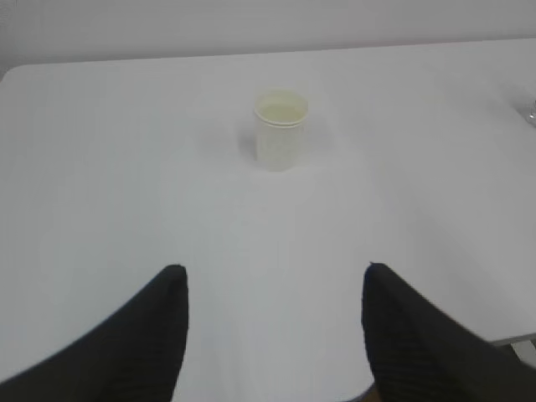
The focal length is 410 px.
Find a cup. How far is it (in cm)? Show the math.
Location: (281, 109)
Edges: (281, 90), (281, 170)
Span in the image = 170 − 90 = 80 px
Physical span ≈ 10.2 cm
Distance = focal length × physical span ÷ span in the image = 410 × 10.2 ÷ 80 = 52.3 cm
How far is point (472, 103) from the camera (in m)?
0.653
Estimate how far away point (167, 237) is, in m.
0.450
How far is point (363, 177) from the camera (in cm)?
52.7
